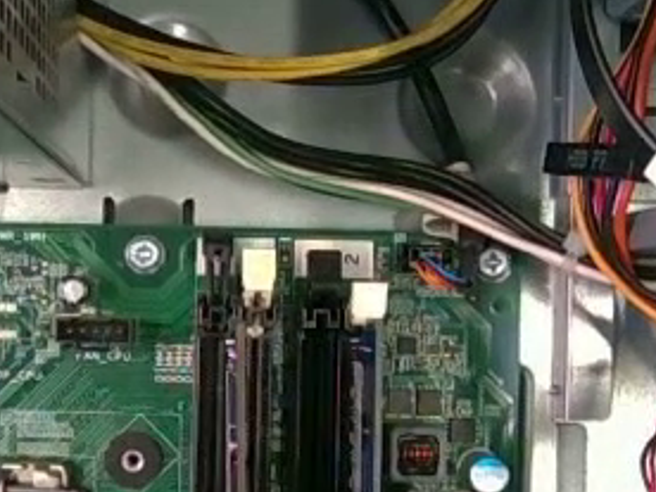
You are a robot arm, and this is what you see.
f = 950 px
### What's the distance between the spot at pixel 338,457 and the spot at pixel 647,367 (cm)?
7.2

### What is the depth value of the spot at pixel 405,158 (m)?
0.209

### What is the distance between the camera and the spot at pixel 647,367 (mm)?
214

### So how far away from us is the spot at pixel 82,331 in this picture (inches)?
7.5

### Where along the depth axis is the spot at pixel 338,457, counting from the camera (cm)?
19.0

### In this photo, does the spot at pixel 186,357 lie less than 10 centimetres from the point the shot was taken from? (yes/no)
no

